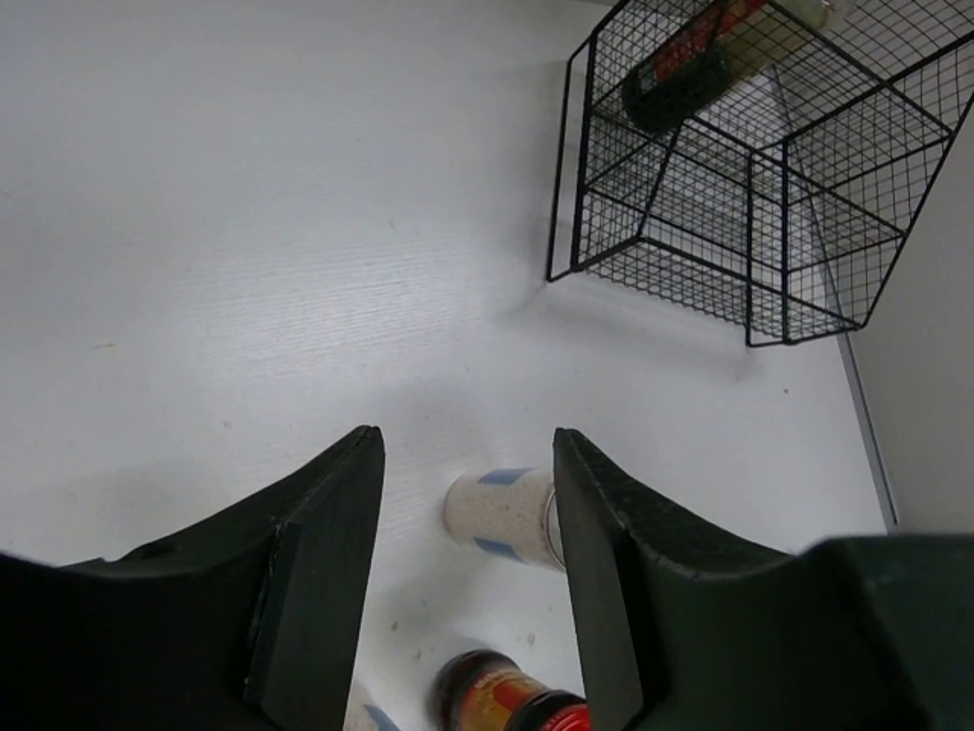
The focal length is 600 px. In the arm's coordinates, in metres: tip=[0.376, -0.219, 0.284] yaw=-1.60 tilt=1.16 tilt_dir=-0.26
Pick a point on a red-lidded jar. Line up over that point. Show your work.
Red-lidded jar: pixel (481, 692)
Where the gripper would land: (292, 480)
Error right in the image ≈ 0.111 m
Error up in the image ≈ -0.129 m
Image right, in the arm's axes = (cos(yaw), sin(yaw)) = (cos(-1.60), sin(-1.60)) = (-0.029, -1.000)
Image up, in the arm's axes = (-sin(yaw), cos(yaw)) = (1.000, -0.029)
Move = error right · image right + error up · image up = 0.111 · (-0.029, -1.000) + (-0.129) · (1.000, -0.029) = (-0.132, -0.107) m
Target = tip + move = (0.376, -0.219) + (-0.132, -0.107) = (0.244, -0.326) m
Length of the move = √((-0.132)² + (-0.107)²) = 0.170 m
Lined up to begin with (within 0.02 m)? 0.170 ≥ 0.02, so no
